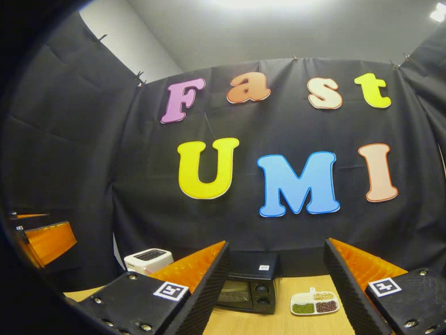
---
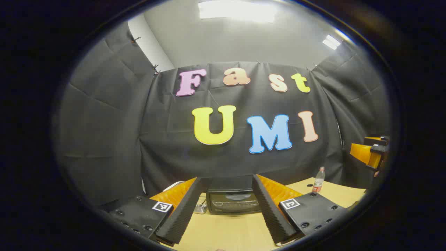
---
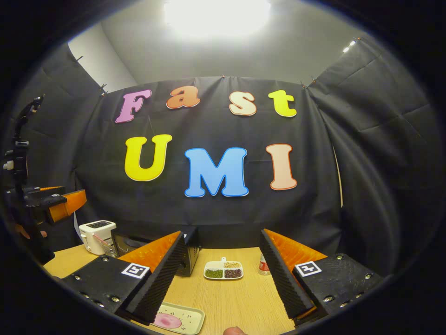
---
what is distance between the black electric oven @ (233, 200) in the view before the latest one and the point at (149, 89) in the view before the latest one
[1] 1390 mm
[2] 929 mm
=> 1
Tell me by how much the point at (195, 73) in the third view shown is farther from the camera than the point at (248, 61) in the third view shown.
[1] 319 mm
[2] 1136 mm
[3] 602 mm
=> 1
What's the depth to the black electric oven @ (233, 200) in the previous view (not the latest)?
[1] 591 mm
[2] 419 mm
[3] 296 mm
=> 2
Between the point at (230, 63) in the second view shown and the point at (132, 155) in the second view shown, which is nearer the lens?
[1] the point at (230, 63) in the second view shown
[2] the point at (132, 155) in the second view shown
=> 2
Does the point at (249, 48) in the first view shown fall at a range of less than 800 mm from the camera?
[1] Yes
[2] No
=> 2
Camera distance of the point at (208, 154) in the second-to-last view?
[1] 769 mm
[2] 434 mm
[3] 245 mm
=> 1
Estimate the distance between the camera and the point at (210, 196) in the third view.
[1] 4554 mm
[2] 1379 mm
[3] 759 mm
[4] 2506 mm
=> 3
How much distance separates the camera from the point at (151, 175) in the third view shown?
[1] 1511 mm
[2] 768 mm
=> 2
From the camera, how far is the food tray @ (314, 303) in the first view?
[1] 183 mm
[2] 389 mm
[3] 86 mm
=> 2
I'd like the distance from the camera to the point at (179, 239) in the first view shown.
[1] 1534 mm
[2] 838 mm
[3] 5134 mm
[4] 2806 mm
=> 2
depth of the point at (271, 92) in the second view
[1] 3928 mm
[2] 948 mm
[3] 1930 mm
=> 2
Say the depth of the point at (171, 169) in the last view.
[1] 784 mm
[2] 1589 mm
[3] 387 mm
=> 1
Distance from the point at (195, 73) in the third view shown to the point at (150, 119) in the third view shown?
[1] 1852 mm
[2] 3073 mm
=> 1
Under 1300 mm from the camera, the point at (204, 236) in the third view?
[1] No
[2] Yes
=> 2
